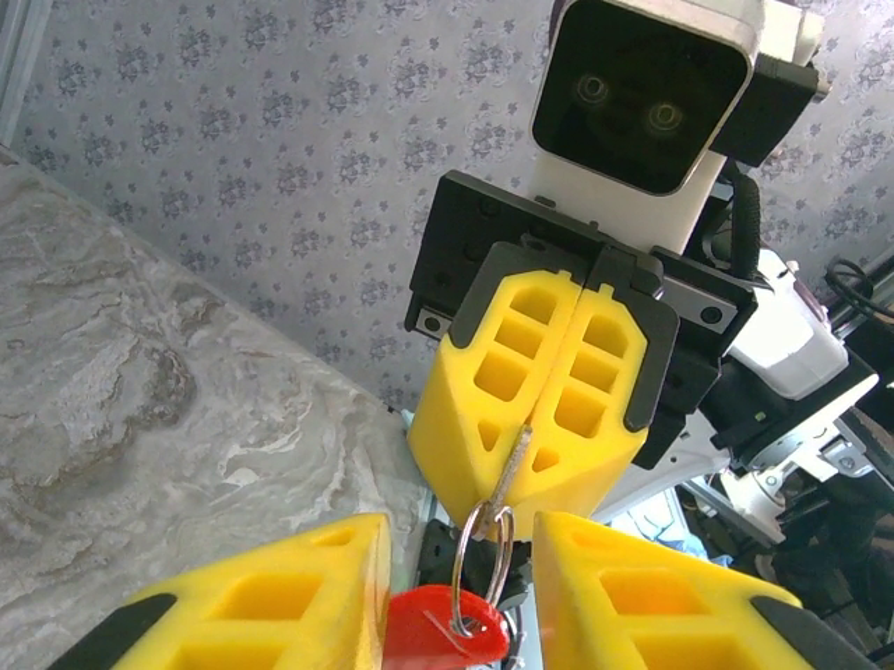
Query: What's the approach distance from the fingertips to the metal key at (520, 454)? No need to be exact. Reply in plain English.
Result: The along-axis distance from the fingertips to the metal key at (520, 454) works out to 2 cm.
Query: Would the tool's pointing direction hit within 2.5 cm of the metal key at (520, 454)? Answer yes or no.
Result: yes
